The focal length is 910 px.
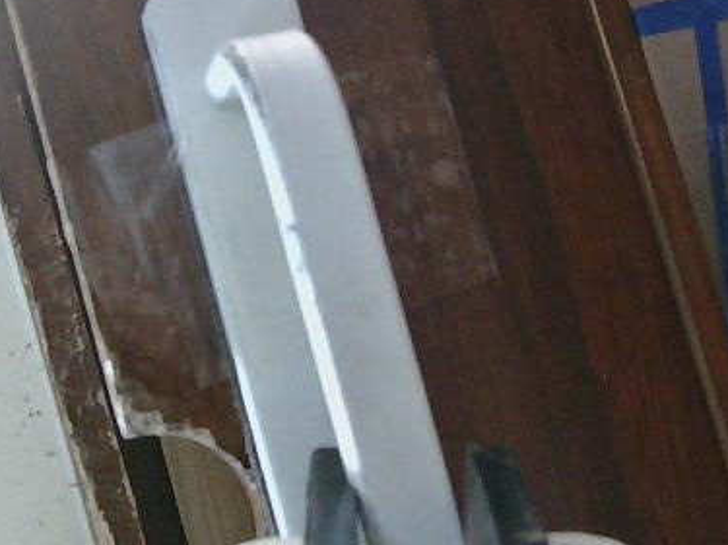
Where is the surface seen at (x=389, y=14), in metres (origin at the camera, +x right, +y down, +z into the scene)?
(0.005, -0.053, 0.187)

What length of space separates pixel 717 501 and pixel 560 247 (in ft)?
0.316

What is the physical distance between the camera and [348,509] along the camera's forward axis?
13.0 centimetres

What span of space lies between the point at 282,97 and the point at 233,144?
0.080 feet

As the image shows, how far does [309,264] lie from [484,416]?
0.153 meters

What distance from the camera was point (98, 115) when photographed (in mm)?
167

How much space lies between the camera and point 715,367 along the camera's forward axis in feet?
0.972

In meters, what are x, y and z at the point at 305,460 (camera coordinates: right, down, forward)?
(-0.010, 0.033, 0.160)

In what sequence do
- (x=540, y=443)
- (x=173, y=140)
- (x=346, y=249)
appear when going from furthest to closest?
1. (x=540, y=443)
2. (x=173, y=140)
3. (x=346, y=249)

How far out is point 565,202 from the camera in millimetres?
289

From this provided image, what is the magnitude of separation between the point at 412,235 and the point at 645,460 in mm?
111

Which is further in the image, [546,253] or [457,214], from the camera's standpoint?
[546,253]

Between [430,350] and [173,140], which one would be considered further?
[430,350]

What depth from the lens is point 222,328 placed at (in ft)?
0.542

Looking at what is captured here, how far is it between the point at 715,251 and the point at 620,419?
6.4cm

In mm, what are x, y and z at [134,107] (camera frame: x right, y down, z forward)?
(-43, -31, 169)

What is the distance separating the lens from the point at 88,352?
24.2 cm

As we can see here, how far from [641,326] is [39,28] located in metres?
0.205

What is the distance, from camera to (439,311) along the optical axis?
0.888ft

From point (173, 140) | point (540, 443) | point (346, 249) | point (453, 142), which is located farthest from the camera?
point (540, 443)

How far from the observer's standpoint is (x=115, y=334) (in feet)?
0.548

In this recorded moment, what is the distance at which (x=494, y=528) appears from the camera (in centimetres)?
12.7

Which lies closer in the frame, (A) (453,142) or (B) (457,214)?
(A) (453,142)
